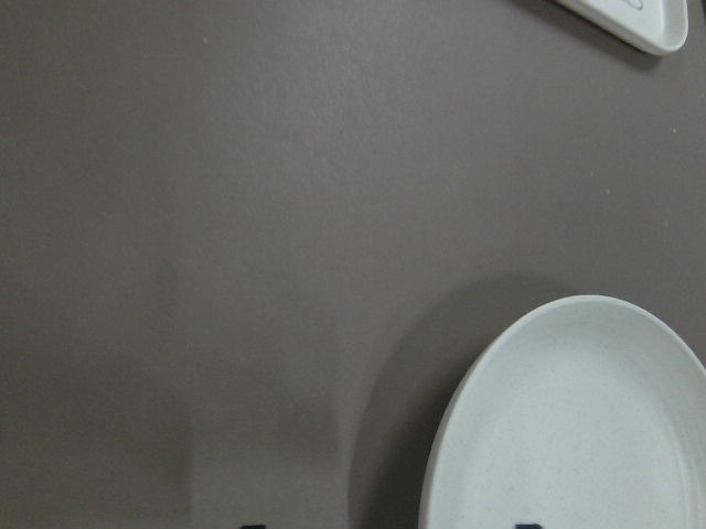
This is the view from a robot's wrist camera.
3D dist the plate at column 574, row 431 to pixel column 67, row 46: 26.2 centimeters
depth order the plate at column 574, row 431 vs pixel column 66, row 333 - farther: the plate at column 574, row 431
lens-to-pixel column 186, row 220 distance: 18.1 centimeters
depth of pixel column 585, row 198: 28.0 centimeters
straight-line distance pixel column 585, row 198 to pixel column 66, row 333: 25.4 centimeters
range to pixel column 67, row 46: 17.5 centimeters
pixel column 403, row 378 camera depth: 21.0 centimeters
